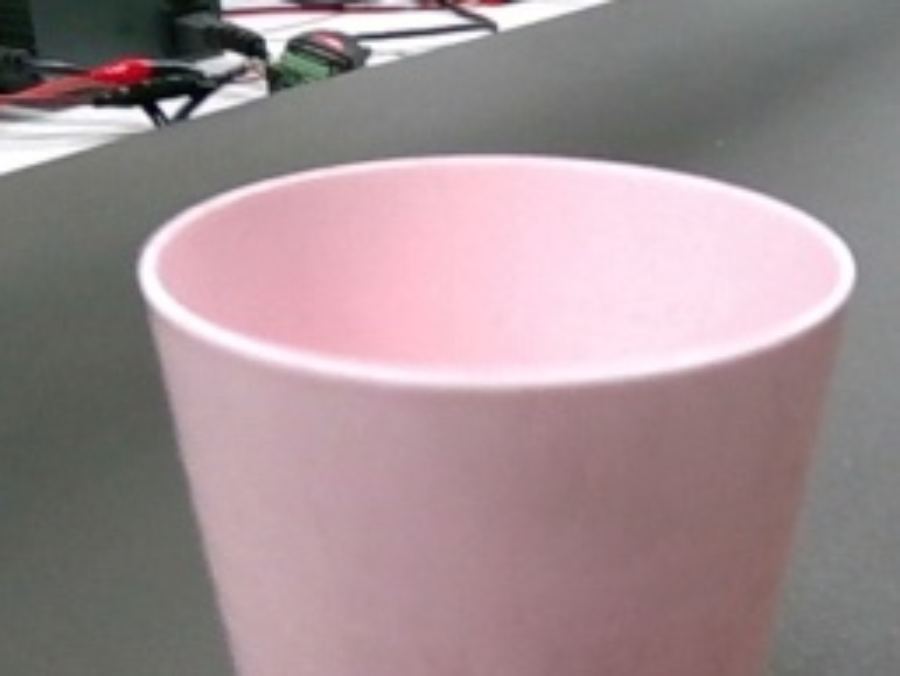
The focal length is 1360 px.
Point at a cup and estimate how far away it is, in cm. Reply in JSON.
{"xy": [502, 397], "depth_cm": 11.3}
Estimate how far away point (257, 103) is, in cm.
58.8
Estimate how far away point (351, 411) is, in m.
0.116
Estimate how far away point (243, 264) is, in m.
0.153
